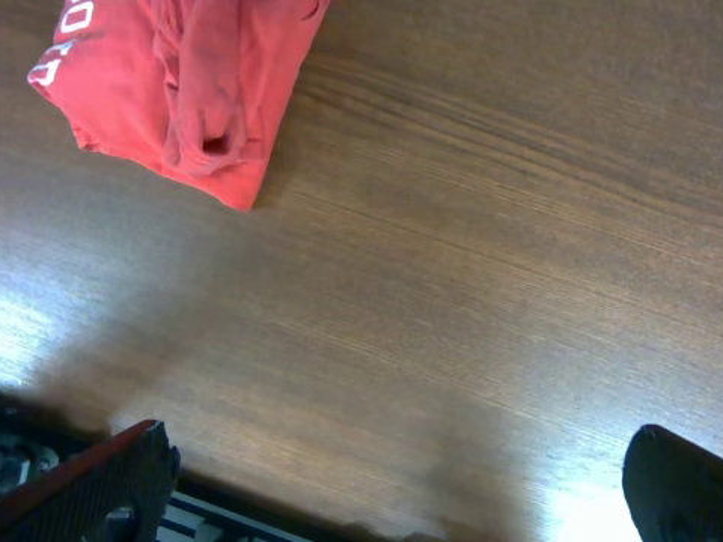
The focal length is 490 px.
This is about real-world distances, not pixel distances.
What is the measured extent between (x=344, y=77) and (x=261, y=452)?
0.31 m

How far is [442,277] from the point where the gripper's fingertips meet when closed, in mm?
286

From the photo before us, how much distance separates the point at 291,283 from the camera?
395 mm

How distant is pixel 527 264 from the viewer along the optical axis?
36.2 cm

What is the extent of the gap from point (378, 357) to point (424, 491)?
11.4 cm

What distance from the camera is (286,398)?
15.83 inches

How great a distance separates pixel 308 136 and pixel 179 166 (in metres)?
0.10

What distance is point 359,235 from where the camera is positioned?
0.38 metres

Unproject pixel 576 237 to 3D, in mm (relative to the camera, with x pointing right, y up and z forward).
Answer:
(161, 25, 354)

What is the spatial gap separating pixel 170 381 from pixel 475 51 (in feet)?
1.18

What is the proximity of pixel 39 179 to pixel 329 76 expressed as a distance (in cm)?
26.0

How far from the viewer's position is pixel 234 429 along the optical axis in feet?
1.35

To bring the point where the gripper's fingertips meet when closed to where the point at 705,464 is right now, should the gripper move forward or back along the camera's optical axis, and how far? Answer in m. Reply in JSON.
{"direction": "back", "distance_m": 0.024}

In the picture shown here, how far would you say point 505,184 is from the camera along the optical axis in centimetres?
36.1

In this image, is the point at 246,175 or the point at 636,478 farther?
the point at 246,175

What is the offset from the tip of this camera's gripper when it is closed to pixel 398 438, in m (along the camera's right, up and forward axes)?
(0.023, -0.099, 0.293)

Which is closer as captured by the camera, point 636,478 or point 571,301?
point 636,478

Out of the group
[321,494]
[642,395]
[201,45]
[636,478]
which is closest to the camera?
[636,478]

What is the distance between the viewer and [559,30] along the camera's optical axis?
34.8 centimetres

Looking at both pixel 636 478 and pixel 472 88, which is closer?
pixel 636 478

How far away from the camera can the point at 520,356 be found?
36.7 cm

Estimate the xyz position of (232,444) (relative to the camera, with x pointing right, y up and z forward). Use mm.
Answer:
(-106, -144, 413)

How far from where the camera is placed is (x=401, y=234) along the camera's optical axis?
14.85 inches

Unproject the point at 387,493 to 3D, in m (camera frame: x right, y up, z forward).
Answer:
(0.022, -0.179, 0.392)

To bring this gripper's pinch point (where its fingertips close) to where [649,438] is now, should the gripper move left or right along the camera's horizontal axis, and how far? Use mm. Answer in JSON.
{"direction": "right", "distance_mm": 45}

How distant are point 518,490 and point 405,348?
0.14 metres

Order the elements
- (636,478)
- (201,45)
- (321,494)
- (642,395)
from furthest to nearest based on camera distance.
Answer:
1. (321,494)
2. (642,395)
3. (201,45)
4. (636,478)
